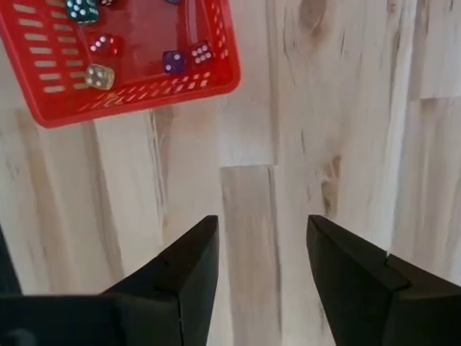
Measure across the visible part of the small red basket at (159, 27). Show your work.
Actual size ≈ 11.5 cm
Edge pixels: (12, 63), (238, 63)
Size in pixels = 238 − 12 = 226 px
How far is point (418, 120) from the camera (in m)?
0.219
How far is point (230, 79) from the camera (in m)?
0.160
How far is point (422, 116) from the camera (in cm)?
21.8
